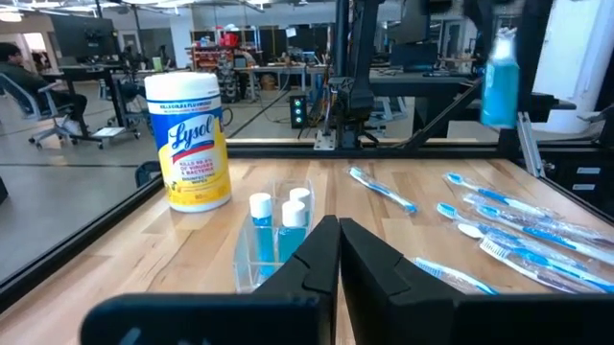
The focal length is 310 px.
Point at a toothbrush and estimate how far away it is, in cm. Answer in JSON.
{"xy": [357, 172], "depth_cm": 62.6}
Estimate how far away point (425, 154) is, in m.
0.713
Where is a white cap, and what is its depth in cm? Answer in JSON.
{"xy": [261, 204], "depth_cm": 32.5}
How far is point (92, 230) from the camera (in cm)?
43.6
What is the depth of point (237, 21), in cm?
457.6
